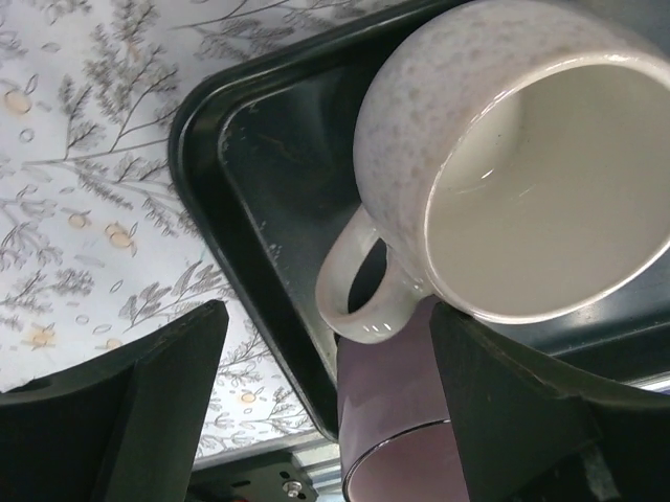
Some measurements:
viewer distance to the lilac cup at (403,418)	6.4 inches.
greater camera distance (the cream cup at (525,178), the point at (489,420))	The cream cup at (525,178).
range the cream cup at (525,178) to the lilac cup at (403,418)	4.2 inches.
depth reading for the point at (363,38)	5.7 inches.
